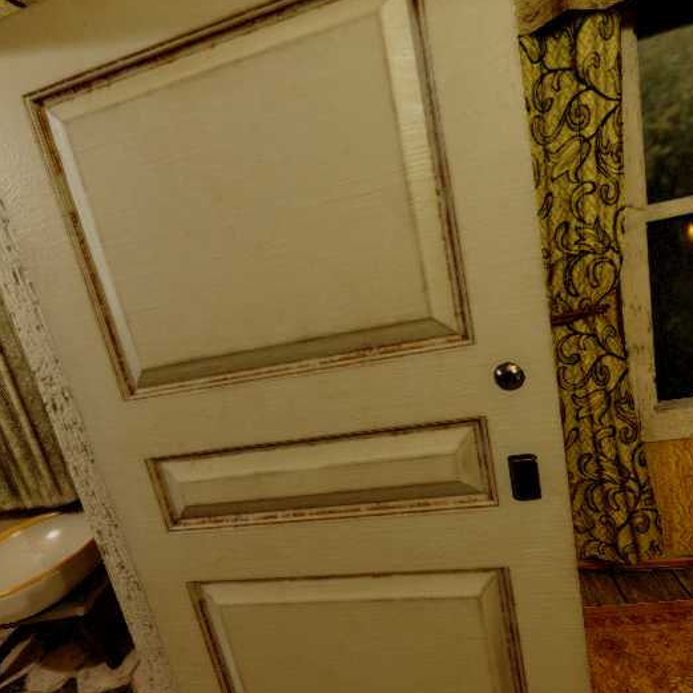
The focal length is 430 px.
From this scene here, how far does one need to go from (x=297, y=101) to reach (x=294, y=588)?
1120 millimetres

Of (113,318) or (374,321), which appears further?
(113,318)

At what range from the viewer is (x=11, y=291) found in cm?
105

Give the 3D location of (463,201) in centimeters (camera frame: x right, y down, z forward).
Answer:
(22, -27, 80)

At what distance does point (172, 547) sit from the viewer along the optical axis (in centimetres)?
110

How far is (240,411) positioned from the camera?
3.21ft

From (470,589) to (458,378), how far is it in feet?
1.70

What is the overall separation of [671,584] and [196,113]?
2.29m

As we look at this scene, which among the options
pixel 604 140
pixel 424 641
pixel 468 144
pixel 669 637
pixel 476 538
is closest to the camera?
pixel 468 144

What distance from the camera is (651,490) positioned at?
1.63 meters

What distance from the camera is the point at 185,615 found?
1149mm

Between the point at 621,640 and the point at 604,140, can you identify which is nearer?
the point at 604,140

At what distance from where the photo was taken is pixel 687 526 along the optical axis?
5.65 feet

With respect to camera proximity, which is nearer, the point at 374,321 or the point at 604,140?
the point at 374,321

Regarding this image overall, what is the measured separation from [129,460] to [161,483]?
99mm

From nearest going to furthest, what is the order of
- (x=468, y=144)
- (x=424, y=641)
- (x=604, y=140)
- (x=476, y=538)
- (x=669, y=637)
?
(x=468, y=144), (x=476, y=538), (x=424, y=641), (x=604, y=140), (x=669, y=637)

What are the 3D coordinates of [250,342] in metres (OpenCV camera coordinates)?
(-0.21, -0.01, 0.94)

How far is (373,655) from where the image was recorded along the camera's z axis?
3.51 ft

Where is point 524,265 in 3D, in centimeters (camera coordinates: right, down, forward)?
(33, -15, 81)

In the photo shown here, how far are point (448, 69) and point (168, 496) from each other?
3.74 ft

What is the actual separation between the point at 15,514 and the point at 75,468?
1757 millimetres

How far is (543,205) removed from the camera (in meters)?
1.46

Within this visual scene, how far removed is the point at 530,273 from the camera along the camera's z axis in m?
0.81
